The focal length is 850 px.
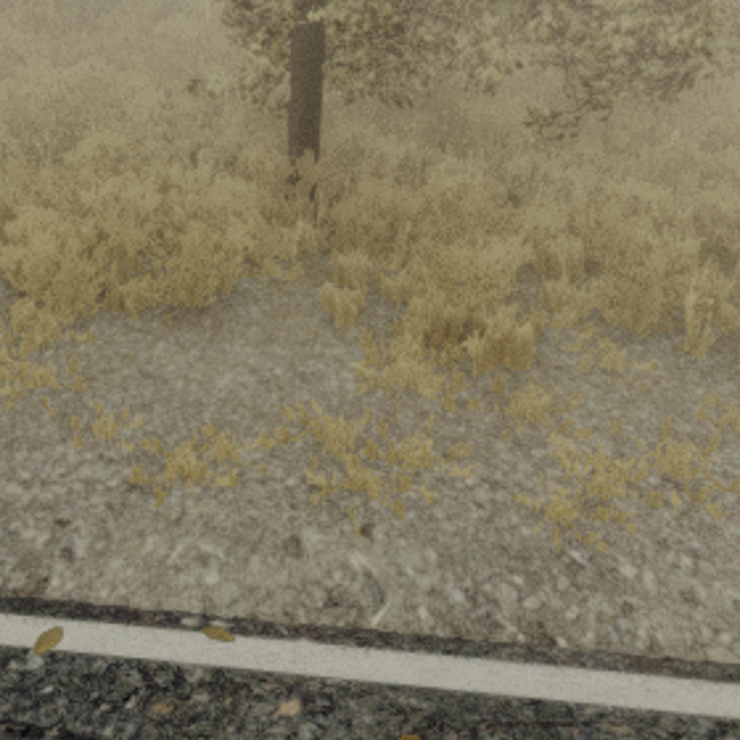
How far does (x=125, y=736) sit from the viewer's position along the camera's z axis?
342cm

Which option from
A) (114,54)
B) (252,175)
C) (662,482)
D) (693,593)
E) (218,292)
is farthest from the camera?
(114,54)

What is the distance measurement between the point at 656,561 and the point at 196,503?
7.65 ft

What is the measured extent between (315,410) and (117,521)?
4.71ft

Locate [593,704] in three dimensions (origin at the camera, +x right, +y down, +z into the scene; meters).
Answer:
(0.84, 1.32, 3.90)

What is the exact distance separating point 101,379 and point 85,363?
21 cm

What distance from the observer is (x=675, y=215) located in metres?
7.60

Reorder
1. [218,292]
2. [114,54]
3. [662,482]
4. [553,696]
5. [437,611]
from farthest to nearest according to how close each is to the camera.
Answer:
[114,54]
[218,292]
[662,482]
[437,611]
[553,696]

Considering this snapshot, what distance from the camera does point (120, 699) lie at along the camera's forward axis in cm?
354

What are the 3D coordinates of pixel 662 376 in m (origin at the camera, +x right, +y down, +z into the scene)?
(1.80, 0.00, 6.02)

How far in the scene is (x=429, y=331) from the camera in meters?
5.87

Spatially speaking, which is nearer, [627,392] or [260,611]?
[260,611]

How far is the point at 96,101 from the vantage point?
27.5 feet

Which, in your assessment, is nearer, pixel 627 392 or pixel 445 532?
pixel 445 532

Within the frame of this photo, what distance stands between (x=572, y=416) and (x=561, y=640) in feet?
5.56

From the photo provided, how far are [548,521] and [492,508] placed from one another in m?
0.28

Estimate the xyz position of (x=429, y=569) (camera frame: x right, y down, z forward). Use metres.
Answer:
(0.24, 0.96, 4.50)

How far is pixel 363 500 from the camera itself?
483 centimetres

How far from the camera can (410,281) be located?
634cm

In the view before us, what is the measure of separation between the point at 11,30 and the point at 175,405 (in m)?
7.71

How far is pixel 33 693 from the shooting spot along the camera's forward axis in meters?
3.49

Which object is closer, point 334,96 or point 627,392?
point 627,392

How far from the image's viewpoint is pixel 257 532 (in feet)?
14.9
